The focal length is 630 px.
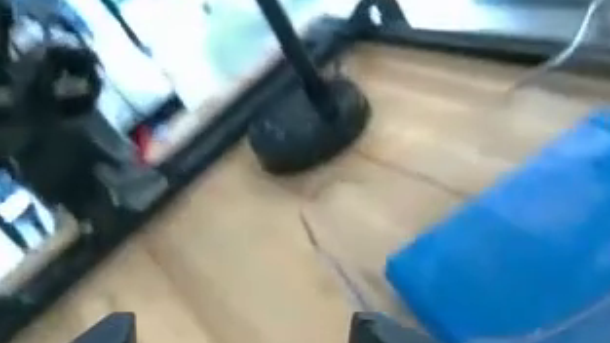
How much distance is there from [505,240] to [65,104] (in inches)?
13.88

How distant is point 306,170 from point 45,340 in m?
0.33

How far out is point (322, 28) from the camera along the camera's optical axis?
813 mm

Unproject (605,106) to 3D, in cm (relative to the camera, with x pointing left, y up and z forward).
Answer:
(-21.4, 4.5, 51.1)

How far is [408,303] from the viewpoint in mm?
412

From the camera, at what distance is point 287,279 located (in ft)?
1.75

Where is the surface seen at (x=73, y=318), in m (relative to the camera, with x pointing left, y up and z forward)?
(0.249, -0.157, 0.646)

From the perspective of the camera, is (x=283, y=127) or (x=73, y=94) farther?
(x=283, y=127)

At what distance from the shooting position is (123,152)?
0.72 meters

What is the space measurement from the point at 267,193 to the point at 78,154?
0.21 metres

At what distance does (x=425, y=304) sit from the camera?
0.40 metres

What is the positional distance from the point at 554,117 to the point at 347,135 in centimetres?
18.3

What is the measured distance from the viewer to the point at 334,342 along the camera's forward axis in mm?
458

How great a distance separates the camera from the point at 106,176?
0.70 metres

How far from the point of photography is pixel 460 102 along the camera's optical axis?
0.60m

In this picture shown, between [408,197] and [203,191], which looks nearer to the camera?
[408,197]

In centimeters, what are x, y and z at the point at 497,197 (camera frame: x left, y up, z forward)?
(-12.1, -1.8, 43.1)

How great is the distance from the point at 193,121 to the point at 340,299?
410 millimetres

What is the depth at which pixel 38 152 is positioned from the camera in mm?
638

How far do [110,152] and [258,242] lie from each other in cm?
22.5
